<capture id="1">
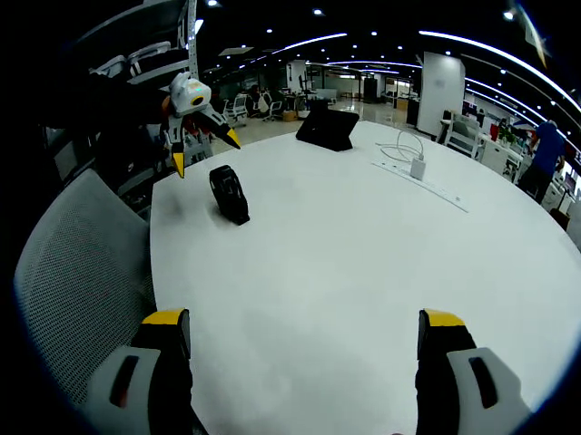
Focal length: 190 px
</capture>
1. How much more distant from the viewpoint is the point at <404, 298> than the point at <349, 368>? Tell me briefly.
About 5.4 cm.
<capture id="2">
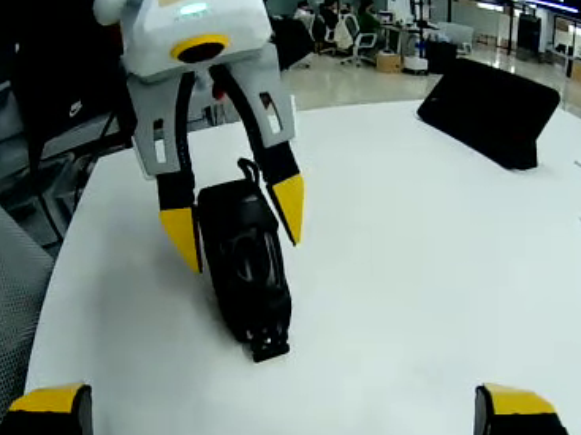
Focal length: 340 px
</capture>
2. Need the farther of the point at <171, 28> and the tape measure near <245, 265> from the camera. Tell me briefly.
The tape measure near <245, 265> is the farther one.
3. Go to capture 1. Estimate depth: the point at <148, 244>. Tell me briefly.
It's about 32.1 cm away.
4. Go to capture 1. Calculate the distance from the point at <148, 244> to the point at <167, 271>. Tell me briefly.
13.6 cm
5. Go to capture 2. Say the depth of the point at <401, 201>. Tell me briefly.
Roughly 33.8 cm from the viewpoint.
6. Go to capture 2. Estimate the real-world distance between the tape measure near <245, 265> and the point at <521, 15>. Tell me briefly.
Close to 697.0 cm.
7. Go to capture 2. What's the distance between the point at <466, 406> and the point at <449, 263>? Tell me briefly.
approx 12.9 cm
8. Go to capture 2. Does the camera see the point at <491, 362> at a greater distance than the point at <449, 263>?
no
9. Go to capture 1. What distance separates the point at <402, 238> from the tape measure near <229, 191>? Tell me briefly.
29.5 cm
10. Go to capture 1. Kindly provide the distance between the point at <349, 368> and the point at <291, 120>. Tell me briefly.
That's roughly 492.4 cm.
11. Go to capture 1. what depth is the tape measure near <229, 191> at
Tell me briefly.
Estimated at 30.6 cm.
